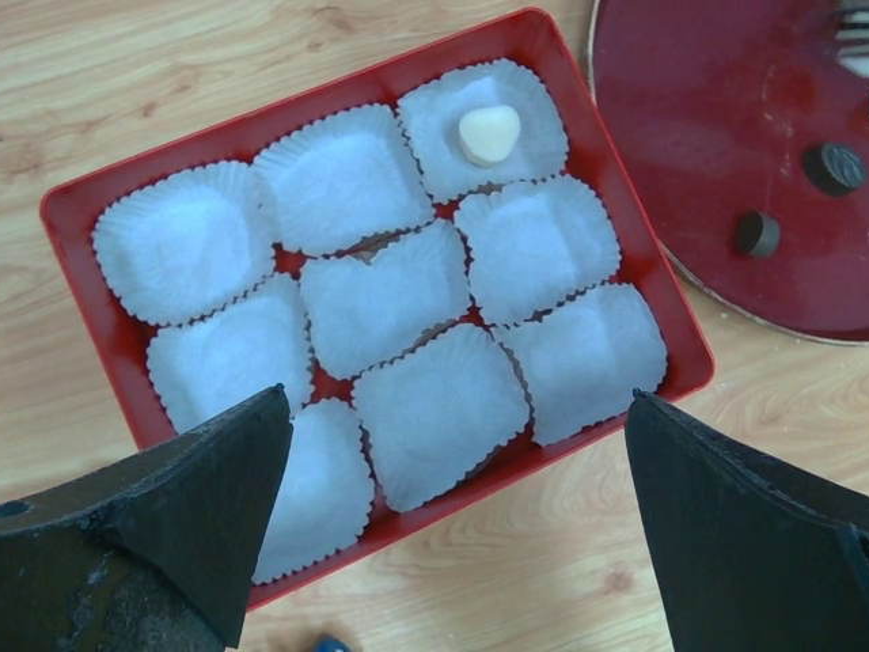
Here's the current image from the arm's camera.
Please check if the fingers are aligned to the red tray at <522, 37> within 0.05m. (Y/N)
Y
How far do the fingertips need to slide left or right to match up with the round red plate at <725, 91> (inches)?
right 6.2in
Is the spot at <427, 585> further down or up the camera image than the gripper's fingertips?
down
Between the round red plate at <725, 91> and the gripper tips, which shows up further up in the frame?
the round red plate at <725, 91>
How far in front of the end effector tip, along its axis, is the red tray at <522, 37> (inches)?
about 8.9in
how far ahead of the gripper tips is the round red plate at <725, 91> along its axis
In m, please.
about 0.250m
